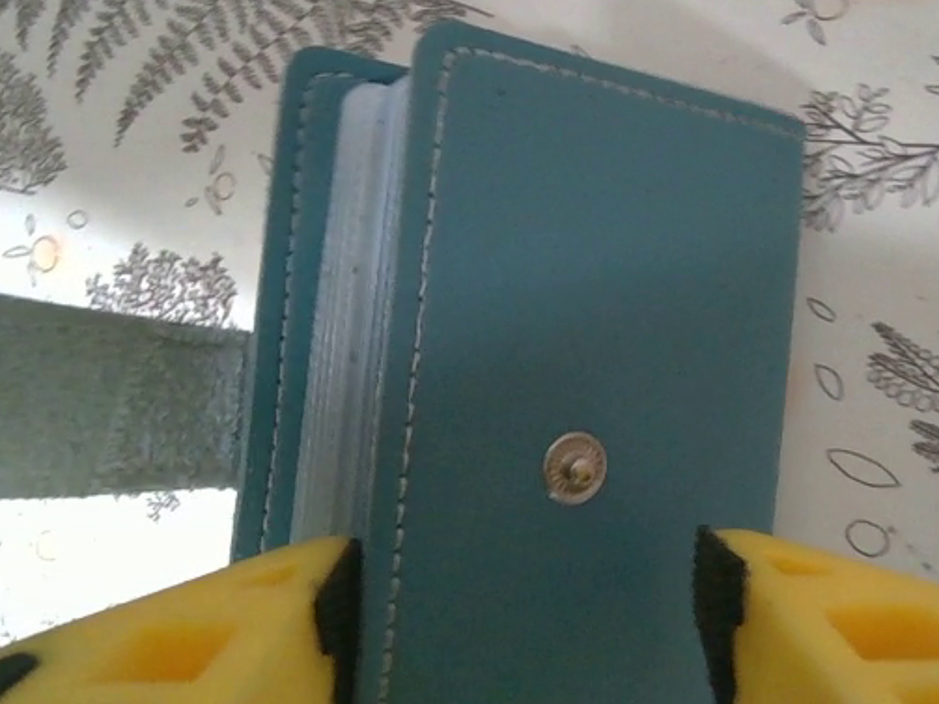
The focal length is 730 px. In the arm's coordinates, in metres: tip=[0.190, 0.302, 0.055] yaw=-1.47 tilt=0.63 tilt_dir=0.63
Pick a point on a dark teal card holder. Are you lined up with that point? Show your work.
Dark teal card holder: at (602, 309)
Spot straight below the gripper: (531, 566)
Offset right in the picture ≈ 0.009 m
Offset up in the picture ≈ 0.033 m
Picture right, in the arm's axes = (cos(yaw), sin(yaw)) = (cos(-1.47), sin(-1.47)) = (0.101, -0.995)
Picture up, in the arm's axes = (-sin(yaw), cos(yaw)) = (0.995, 0.101)
Move = offset right × picture right + offset up × picture up = 0.009 × (0.101, -0.995) + 0.033 × (0.995, 0.101) = (0.034, -0.006) m
Target = tip + move = (0.190, 0.302) + (0.034, -0.006) = (0.224, 0.296) m
Distance to move = √(0.034² + (-0.006)²) = 0.035 m
Lined up (within 0.02 m)? 0.035 ≥ 0.02, so no
